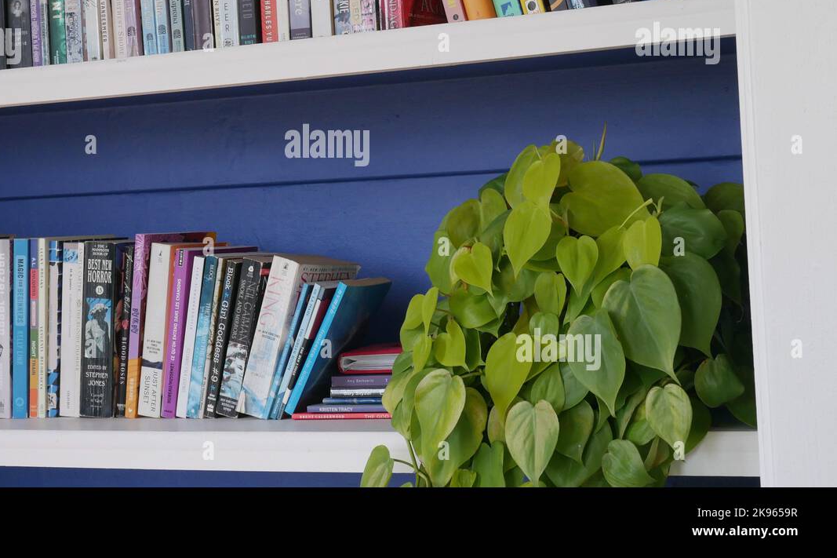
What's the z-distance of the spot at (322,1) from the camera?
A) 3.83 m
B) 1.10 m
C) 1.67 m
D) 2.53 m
C
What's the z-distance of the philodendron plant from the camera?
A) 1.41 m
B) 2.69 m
A
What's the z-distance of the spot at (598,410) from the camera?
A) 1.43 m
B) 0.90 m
A
